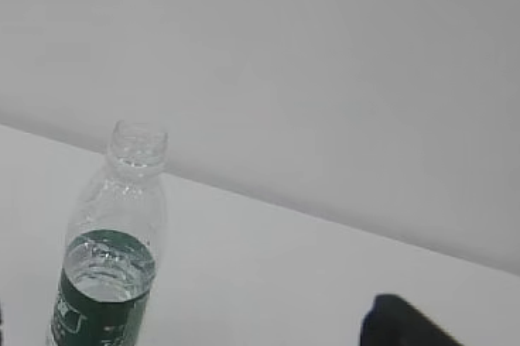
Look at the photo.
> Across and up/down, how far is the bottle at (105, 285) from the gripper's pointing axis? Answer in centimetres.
It's 3.7 centimetres to the left and 14.4 centimetres down in the gripper's frame.
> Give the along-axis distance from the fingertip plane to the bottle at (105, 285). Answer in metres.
0.229 metres ahead.
